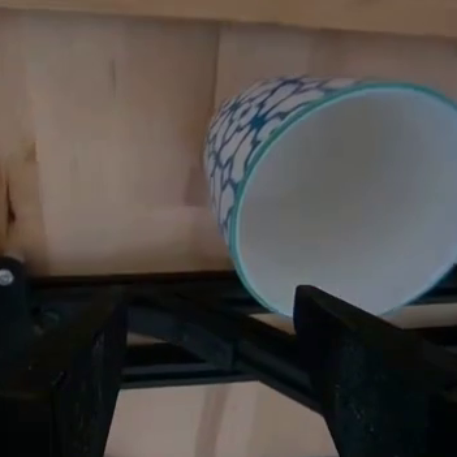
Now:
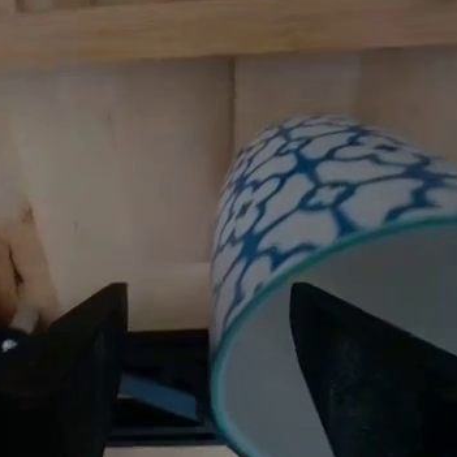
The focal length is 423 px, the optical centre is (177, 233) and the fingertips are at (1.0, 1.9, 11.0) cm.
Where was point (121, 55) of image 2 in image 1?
[133, 11]
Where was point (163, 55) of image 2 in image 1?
[163, 14]
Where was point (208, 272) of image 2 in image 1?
[197, 215]
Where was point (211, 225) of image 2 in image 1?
[190, 174]
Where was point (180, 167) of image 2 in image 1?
[168, 120]
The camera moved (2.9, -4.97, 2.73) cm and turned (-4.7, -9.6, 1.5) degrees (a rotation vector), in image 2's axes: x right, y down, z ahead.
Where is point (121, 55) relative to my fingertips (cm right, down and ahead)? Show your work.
In image 1: (133, 11)
Lens distortion: small
Corrected for the turn = (133, 11) rotated by (4.7, 9.6, -1.5) degrees = (197, -34)
Parallax in y = -34 - 55 = -89 px
Pixels from centre = -34 - 233 = -267 px
Depth = (focal length * move down - pixels from centre * move ahead) / parallax = (423 * (-4.97) - (-267) * 2.73) / (-89) = (-2102.31 - (-728.91)) / (-89) = -1373.4 / (-89) = 15.4 cm
Right of the camera = (x - centre x) * depth / focal length = (121 - 177) * 15.4 / 423 = -2.0 cm
Down from the camera = (y - centre y) * depth / focal length = (55 - 233) * 15.4 / 423 = -6.5 cm
From the fingertips = (right, down, depth) - fingertips = (-2.0, -6.5, 15.4) - (1.0, 1.9, 11.0) = (-3.0, -8.4, 4.4) cm
Would closing now pinch that exact spot? no
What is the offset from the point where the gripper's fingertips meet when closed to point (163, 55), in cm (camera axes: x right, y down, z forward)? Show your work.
In image 1: (163, 14)
Lens distortion: small
Corrected for the turn = (163, 14) rotated by (4.7, 9.6, -1.5) degrees = (229, -34)
Parallax in y = -34 - 55 = -89 px
Pixels from centre = -34 - 233 = -267 px
Depth = (focal length * move down - pixels from centre * move ahead) / parallax = (423 * (-4.97) - (-267) * 2.73) / (-89) = (-2102.31 - (-728.91)) / (-89) = -1373.4 / (-89) = 15.4 cm
Right of the camera = (x - centre x) * depth / focal length = (163 - 177) * 15.4 / 423 = -0.5 cm
Down from the camera = (y - centre y) * depth / focal length = (55 - 233) * 15.4 / 423 = -6.5 cm
From the fingertips = (right, down, depth) - fingertips = (-0.5, -6.5, 15.4) - (1.0, 1.9, 11.0) = (-1.5, -8.4, 4.4) cm
Would closing now pinch that exact spot? no
